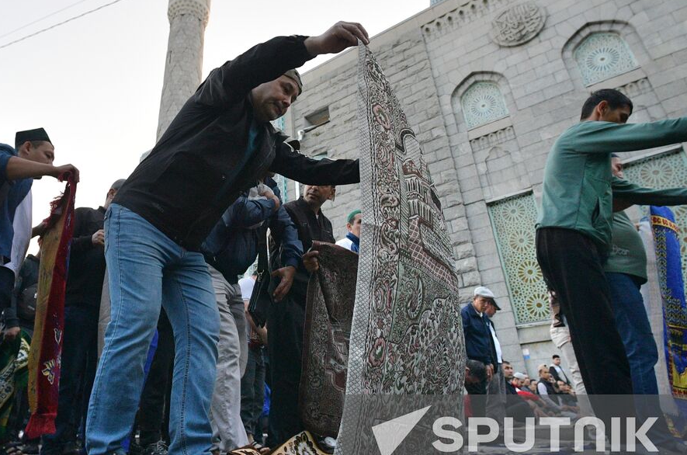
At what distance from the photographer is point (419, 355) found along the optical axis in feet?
5.39

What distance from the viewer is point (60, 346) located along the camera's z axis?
2.38m

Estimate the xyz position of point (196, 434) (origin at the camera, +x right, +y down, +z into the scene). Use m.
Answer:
(-0.48, 0.67, 1.68)

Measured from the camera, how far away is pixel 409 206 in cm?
180

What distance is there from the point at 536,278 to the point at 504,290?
57 centimetres

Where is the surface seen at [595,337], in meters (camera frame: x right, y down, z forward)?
(0.98, 0.42, 2.14)

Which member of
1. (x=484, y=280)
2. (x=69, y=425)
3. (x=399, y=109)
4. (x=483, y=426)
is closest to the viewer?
(x=399, y=109)

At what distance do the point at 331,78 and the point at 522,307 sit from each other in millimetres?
7108

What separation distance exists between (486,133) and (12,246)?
9.22m

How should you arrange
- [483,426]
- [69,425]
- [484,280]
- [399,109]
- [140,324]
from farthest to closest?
[484,280]
[483,426]
[69,425]
[399,109]
[140,324]

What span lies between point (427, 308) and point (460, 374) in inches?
14.4

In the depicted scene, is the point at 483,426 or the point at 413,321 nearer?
the point at 413,321

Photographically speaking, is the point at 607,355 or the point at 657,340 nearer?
the point at 607,355

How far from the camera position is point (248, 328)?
11.7 ft

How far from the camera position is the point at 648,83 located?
353 inches

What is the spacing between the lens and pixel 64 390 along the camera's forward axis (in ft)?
8.82

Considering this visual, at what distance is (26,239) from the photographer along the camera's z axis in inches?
92.8

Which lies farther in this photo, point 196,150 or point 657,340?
point 657,340

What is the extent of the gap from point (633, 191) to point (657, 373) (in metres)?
0.93

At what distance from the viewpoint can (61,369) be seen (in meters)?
2.72

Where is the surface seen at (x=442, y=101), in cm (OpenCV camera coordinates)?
(207, -269, 1090)

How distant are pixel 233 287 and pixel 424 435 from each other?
63.6 inches

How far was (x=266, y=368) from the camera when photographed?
16.1 ft
